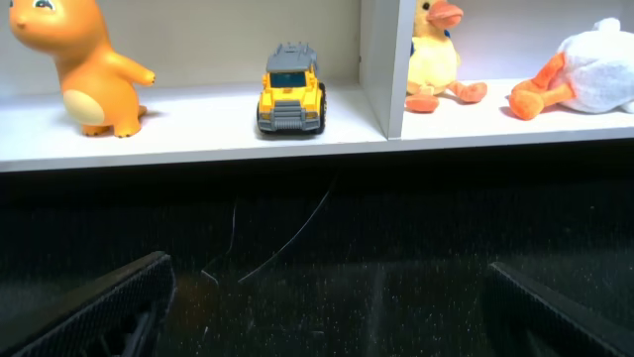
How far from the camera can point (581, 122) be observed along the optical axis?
0.987ft

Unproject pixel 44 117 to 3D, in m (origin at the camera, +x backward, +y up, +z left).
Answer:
(-0.384, 0.075, 0.321)

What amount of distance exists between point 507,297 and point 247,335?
206 mm

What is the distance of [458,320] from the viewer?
0.801 ft

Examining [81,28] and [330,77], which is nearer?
[81,28]

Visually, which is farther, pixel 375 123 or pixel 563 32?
pixel 563 32

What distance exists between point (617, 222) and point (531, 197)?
0.076 meters

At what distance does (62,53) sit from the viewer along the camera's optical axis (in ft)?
0.895

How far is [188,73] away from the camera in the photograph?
1.477 feet

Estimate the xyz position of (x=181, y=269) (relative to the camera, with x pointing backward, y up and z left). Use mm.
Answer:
(-300, -84, 120)

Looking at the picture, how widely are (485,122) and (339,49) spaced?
0.711ft

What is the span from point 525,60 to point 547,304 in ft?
1.495

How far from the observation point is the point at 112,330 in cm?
7.3

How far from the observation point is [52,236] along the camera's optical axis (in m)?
0.347

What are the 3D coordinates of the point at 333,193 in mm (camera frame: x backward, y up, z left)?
(-389, -18, -28)

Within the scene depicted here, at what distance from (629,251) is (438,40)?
26.9 cm

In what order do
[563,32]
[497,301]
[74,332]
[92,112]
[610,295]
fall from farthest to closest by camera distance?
[563,32]
[92,112]
[610,295]
[497,301]
[74,332]

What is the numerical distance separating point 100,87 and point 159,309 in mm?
284

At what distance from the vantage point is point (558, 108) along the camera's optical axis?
323 mm

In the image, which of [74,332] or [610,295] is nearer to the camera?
[74,332]

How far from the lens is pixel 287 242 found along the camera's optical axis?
0.323 m

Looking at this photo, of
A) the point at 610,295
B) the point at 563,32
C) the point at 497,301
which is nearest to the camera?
the point at 497,301

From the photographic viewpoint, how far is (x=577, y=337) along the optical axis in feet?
0.206
